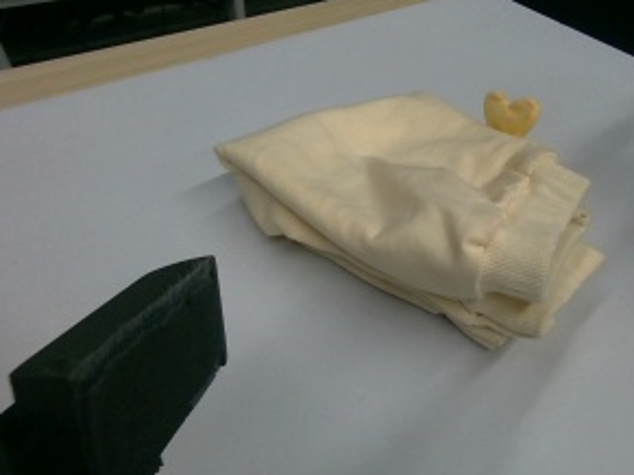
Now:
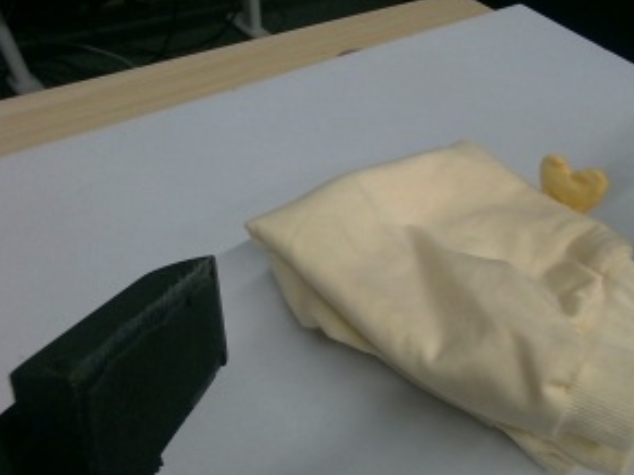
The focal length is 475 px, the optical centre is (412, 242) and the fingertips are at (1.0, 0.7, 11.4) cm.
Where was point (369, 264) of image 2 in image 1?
[325, 178]
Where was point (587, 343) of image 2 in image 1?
[507, 219]
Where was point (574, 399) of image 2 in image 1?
[490, 256]
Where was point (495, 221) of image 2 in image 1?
[442, 148]
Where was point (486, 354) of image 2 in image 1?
[417, 227]
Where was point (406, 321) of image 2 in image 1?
[353, 213]
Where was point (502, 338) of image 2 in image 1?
[431, 214]
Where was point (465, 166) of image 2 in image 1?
[417, 108]
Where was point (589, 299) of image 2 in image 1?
[514, 192]
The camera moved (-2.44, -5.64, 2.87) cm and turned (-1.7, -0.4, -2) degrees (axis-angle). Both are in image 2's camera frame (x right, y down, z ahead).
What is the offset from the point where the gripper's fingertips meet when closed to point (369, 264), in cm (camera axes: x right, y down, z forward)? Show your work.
Match in image 1: (325, 178)
Lens distortion: small
Without the rotation = (325, 178) rotated by (1.7, 0.4, 2) degrees = (331, 161)
Shift in y = 161 - 264 = -103 px
Pixels from centre = 161 - 242 = -81 px
Depth = (focal length * move down - pixels from centre * move ahead) / shift = (475 * (-5.64) - (-81) * 2.87) / (-103) = (-2679 - (-232.47)) / (-103) = -2446.53 / (-103) = 23.8 cm
Right of the camera = (x - centre x) * depth / focal length = (369 - 412) * 23.8 / 475 = -2.2 cm
Down from the camera = (y - centre y) * depth / focal length = (264 - 242) * 23.8 / 475 = 1.1 cm
Offset = (right, down, depth) - fingertips = (-2.2, 1.1, 23.8) - (1.0, 0.7, 11.4) = (-3.2, 0.4, 12.4) cm
Between the fingers? no
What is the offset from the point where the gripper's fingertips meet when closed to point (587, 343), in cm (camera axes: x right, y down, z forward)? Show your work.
Match in image 1: (507, 219)
Lens distortion: small
Without the rotation = (507, 219) rotated by (1.7, 0.4, 2) degrees = (512, 208)
Shift in y = 208 - 343 = -135 px
Pixels from centre = 208 - 242 = -34 px
Depth = (focal length * move down - pixels from centre * move ahead) / shift = (475 * (-5.64) - (-34) * 2.87) / (-135) = (-2679 - (-97.58)) / (-135) = -2581.42 / (-135) = 19.1 cm
Right of the camera = (x - centre x) * depth / focal length = (587 - 412) * 19.1 / 475 = 7.0 cm
Down from the camera = (y - centre y) * depth / focal length = (343 - 242) * 19.1 / 475 = 4.1 cm
Offset = (right, down, depth) - fingertips = (7.0, 4.1, 19.1) - (1.0, 0.7, 11.4) = (6.0, 3.4, 7.7) cm
Between the fingers? no
